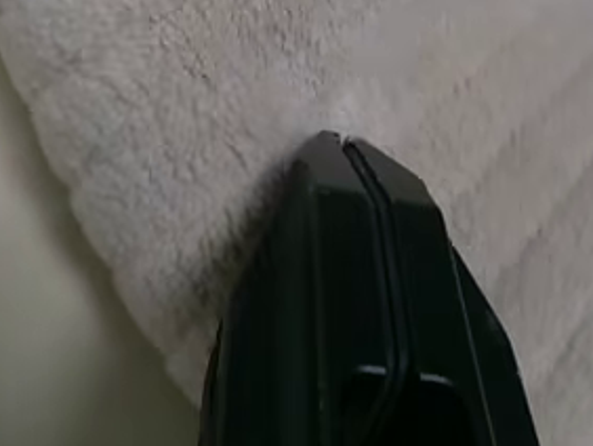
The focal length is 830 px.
Point (396,62) vs point (196,245): is the first one farther from the camera?

Yes.

Taking point (135,253) as the closer one, how much farther is point (522,116)? Round it. Say it as you would aloud.

Four centimetres.

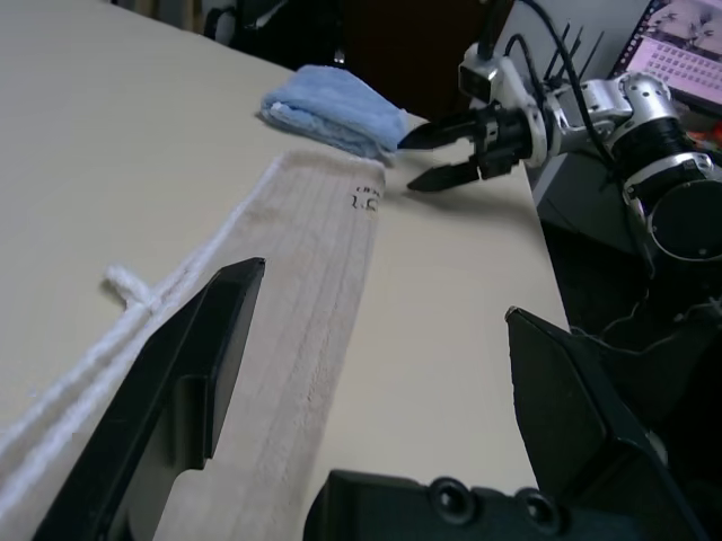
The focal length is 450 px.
Point (166,392) vs point (659,125): is the first one farther from the camera?

No.

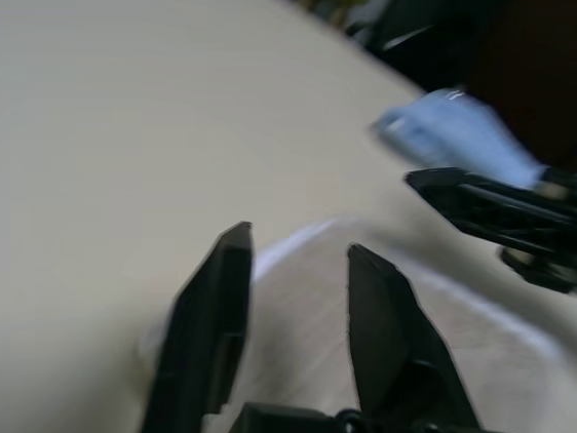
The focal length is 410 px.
Point (444,357) vs point (567,245): is the first one farther from the camera?

No.

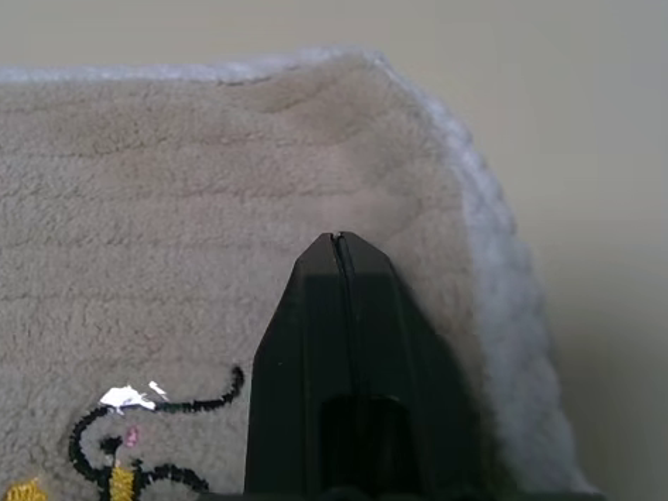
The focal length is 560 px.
Point (276,367) vs point (19,206): is the first one farther from the camera?

No.

